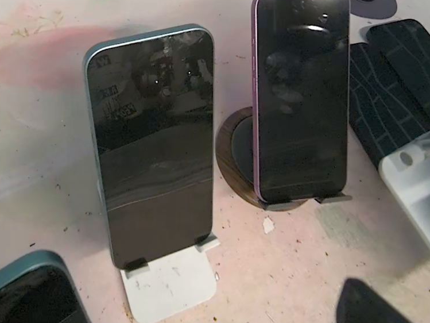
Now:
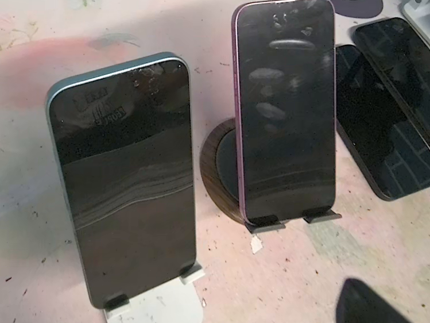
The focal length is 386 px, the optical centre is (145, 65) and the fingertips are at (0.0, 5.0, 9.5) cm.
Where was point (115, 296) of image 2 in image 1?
[134, 259]
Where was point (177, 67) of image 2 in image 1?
[204, 37]
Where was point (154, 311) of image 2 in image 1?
[170, 281]
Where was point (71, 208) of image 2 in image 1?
[101, 165]
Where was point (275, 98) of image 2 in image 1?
[291, 80]
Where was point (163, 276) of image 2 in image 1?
[180, 243]
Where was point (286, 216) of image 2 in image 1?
[298, 196]
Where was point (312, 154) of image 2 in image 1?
[324, 140]
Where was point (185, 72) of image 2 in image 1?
[210, 47]
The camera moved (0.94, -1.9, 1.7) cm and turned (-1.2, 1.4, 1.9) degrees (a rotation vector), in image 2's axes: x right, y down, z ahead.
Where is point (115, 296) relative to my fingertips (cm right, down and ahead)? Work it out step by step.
Same point in image 1: (134, 259)
Lens distortion: small
Corrected for the turn = (134, 259) rotated by (1.2, -1.4, -1.9) degrees = (131, 250)
Parallax in y = 250 - 296 = -46 px
Pixels from centre = 250 - 65 = 185 px
Depth = (focal length * move down - pixels from centre * move ahead) / parallax = (386 * (-1.9) - 185 * 1.7) / (-46) = (-733.4 - 314.5) / (-46) = -1047.9 / (-46) = 22.8 cm
Right of the camera: about -1.7 cm
Down from the camera: about 12.7 cm
From the fingertips = (right, down, depth) - fingertips = (-1.7, 12.7, 22.8) - (0.0, 5.0, 9.5) = (-1.7, 7.7, 13.3) cm
Between the fingers? no
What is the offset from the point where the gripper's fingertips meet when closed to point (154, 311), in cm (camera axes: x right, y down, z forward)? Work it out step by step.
Same point in image 1: (170, 281)
Lens distortion: small
Corrected for the turn = (170, 281) rotated by (1.2, -1.4, -1.9) degrees = (167, 269)
Parallax in y = 269 - 311 = -42 px
Pixels from centre = 269 - 65 = 204 px
Depth = (focal length * move down - pixels from centre * move ahead) / parallax = (386 * (-1.9) - 204 * 1.7) / (-42) = (-733.4 - 346.8) / (-42) = -1080.2 / (-42) = 25.7 cm
Right of the camera: about 0.7 cm
Down from the camera: about 15.3 cm
From the fingertips = (right, down, depth) - fingertips = (0.7, 15.3, 25.7) - (0.0, 5.0, 9.5) = (0.7, 10.3, 16.2) cm
Between the fingers? no
